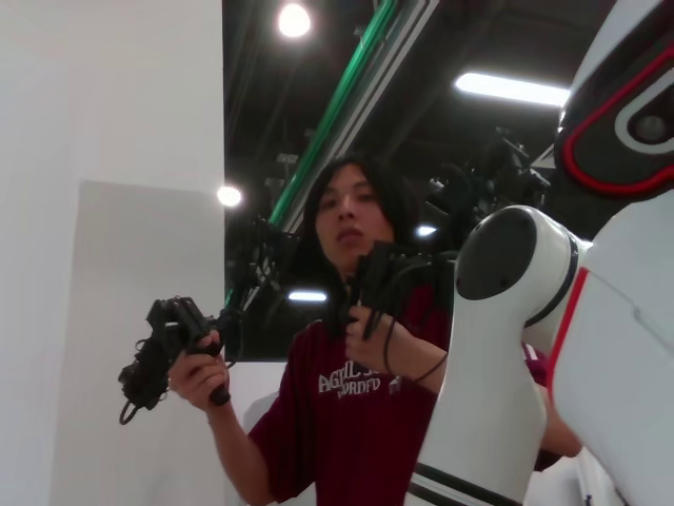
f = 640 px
Estimate, in the real 3D scene, the distance from point (93, 199) to point (390, 406). Give it in feet. Format: JSON
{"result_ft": 3.5}
Is point (335, 138) at less than 6 feet from the camera? Format: JSON
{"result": false}
Give the depth of point (305, 168) relative to the camera. Give it in feet. Format: JSON
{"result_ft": 15.0}
Between point (145, 478) and point (314, 163), how much farther out is the latter in feet? Format: JSON
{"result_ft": 9.7}
Is point (390, 406) farther from the camera than point (106, 191), or is it the other way around? Format: JSON
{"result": "point (106, 191)"}
What's the distance between point (106, 191) and point (335, 138) in feet? Format: JSON
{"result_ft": 8.6}
What's the camera's distance to point (93, 199) in feet? Format: JSON
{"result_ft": 5.6}
